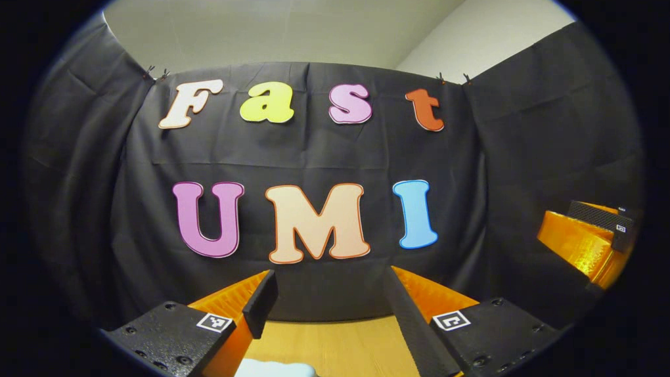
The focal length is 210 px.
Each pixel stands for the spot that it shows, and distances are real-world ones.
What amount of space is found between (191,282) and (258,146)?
65.6cm

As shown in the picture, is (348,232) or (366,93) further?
(366,93)

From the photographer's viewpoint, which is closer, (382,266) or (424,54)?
(382,266)

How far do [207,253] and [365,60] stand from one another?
252.5 cm

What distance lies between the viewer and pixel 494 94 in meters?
0.80

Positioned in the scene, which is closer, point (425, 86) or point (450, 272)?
point (450, 272)

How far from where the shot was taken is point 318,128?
768 millimetres

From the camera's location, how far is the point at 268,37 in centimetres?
152.0

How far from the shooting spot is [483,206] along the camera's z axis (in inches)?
28.02

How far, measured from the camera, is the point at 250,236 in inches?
25.09

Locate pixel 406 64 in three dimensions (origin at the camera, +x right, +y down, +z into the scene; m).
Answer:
(0.856, -1.647, 1.983)

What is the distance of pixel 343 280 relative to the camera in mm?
656

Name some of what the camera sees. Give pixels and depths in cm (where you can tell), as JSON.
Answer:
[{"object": "black cloth wall", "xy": [319, 155], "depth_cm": 73.8}, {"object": "wooden table", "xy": [345, 345]}]

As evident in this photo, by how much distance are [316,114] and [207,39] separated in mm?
1919

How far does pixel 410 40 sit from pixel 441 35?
378 mm

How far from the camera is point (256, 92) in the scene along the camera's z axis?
30.17 inches

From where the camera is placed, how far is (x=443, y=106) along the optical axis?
866mm

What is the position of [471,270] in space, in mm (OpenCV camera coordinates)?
(546, 378, 657)
